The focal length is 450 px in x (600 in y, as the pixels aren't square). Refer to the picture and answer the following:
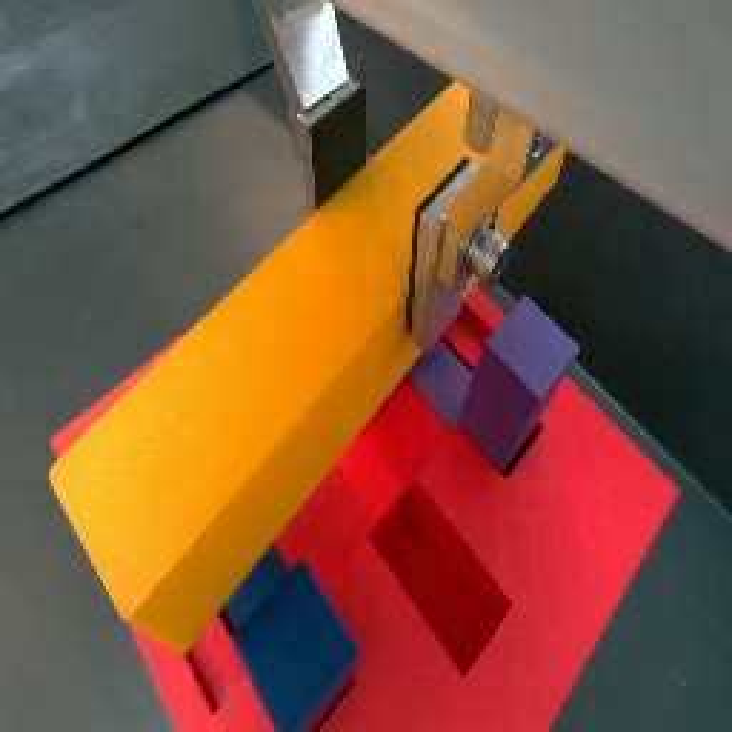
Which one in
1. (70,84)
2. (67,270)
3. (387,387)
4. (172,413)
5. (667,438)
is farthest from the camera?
(70,84)

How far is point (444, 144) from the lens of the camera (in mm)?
154

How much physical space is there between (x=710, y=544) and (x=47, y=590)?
1.286 ft

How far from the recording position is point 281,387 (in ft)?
0.364

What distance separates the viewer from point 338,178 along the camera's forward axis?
14.1 cm

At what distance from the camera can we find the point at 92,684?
0.754ft

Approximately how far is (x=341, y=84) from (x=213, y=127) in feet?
1.106

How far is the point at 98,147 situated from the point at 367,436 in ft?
1.080

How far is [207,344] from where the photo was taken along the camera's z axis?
0.115 metres

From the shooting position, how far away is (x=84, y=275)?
1.125ft

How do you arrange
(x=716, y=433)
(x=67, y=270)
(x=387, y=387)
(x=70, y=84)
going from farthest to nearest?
1. (x=70, y=84)
2. (x=67, y=270)
3. (x=716, y=433)
4. (x=387, y=387)

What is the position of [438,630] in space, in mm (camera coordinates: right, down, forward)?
(43, 106, 238)

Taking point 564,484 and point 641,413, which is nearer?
point 564,484

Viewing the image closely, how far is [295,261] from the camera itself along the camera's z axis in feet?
0.423

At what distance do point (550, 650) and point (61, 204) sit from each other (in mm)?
428

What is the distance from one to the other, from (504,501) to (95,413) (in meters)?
0.215

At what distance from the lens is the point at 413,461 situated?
240mm

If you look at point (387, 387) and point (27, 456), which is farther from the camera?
point (27, 456)

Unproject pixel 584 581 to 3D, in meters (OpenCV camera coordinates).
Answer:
(0.105, 0.075, 0.206)

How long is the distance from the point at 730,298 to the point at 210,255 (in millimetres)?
339

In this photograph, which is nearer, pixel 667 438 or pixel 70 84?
pixel 667 438

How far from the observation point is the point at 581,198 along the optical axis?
0.882ft

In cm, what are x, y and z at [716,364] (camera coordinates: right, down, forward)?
(20.3, 0.0, 25.0)
